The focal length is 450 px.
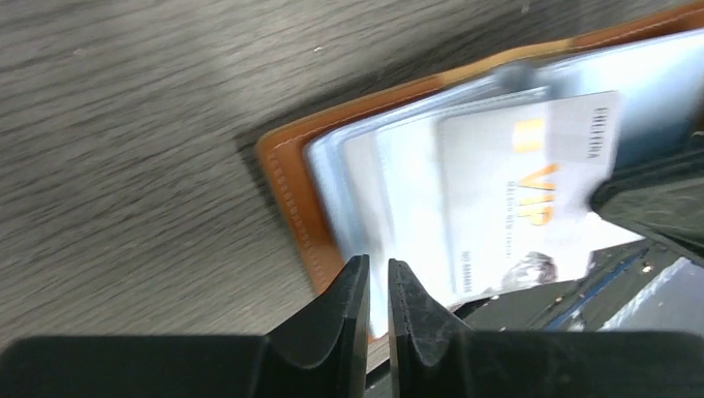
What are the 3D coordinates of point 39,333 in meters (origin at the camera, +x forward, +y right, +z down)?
(0.121, -0.081, 0.035)

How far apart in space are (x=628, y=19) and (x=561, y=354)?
0.755 feet

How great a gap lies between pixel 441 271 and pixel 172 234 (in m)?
0.09

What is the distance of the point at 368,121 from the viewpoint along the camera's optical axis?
0.13 meters

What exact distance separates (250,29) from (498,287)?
0.417 feet

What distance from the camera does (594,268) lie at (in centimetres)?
28.2

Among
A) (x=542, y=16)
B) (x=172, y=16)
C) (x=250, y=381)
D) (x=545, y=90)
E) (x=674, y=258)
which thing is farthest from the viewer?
(x=674, y=258)

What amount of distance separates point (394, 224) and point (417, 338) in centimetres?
7.2

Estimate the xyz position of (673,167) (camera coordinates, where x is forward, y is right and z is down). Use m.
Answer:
(0.137, 0.105, -0.010)

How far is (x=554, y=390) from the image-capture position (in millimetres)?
30

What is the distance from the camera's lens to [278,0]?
122mm

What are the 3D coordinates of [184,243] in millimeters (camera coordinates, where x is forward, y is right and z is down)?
(132, -48, 13)

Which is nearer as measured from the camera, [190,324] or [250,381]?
[250,381]

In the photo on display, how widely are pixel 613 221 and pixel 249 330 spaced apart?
0.13 m

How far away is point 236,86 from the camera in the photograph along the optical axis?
0.406 ft

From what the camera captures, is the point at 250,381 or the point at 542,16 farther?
the point at 542,16

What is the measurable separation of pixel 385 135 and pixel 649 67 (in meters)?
0.09

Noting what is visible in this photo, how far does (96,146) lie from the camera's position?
4.41 inches

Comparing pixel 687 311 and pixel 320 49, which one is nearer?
pixel 320 49

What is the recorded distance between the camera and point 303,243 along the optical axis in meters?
0.15

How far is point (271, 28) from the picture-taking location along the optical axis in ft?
0.41

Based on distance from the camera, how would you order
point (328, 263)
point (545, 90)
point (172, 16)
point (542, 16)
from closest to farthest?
point (172, 16) → point (545, 90) → point (328, 263) → point (542, 16)

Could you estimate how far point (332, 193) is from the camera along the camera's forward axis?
0.450 feet
